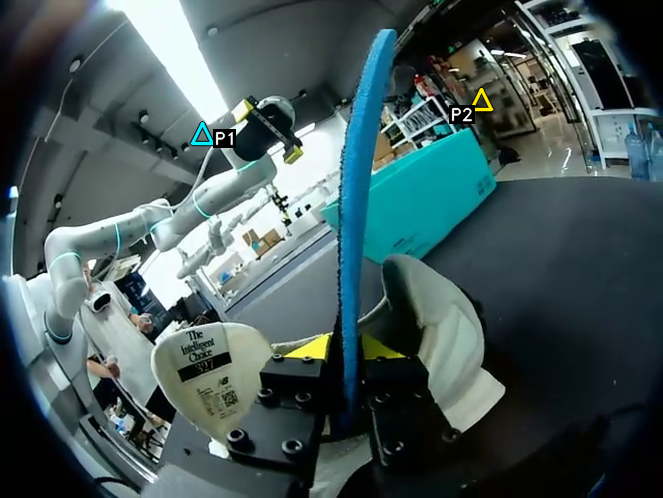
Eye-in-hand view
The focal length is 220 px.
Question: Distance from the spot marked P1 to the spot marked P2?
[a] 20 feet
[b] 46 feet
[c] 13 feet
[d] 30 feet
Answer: a

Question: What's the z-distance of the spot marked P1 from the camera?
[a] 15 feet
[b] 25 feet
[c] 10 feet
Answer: c

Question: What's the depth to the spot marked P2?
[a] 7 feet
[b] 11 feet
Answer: b

